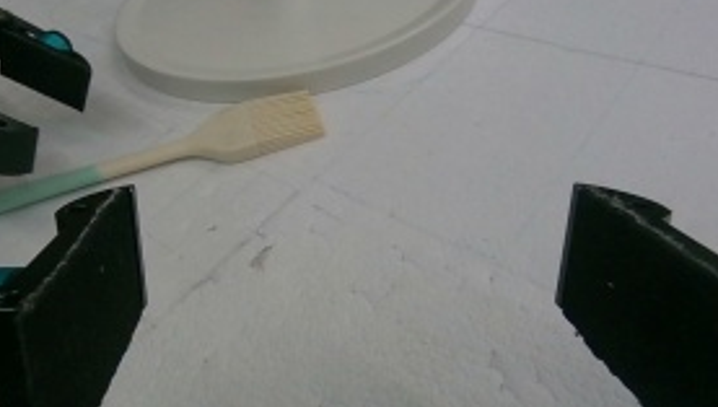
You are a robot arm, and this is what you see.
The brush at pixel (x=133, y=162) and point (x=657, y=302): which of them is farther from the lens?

The farther one is the brush at pixel (x=133, y=162).

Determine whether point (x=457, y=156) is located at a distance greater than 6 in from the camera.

Yes.

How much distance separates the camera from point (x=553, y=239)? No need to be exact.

It's 18 cm away.

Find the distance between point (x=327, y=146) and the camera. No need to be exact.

It's about 23 cm away.

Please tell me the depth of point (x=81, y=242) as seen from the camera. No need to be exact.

8 cm from the camera.

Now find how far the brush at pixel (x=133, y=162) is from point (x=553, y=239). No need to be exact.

The distance is about 16 cm.

